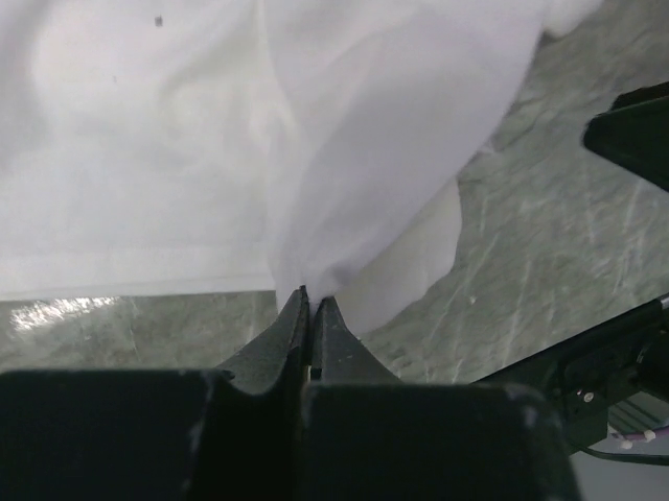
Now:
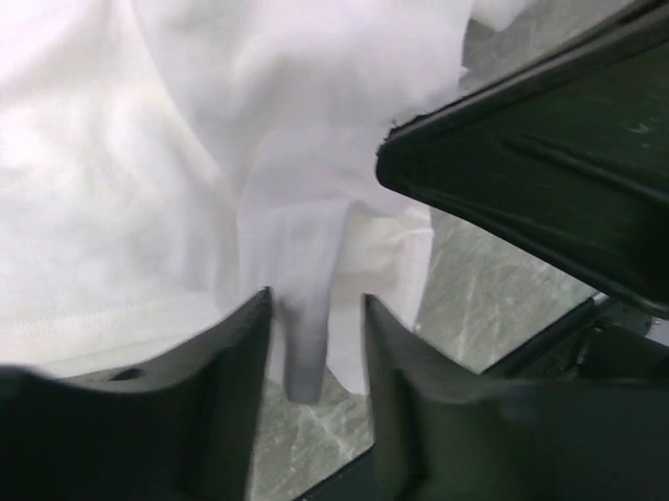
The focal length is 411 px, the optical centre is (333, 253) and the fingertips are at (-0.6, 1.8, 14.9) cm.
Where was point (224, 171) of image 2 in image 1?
[318, 153]
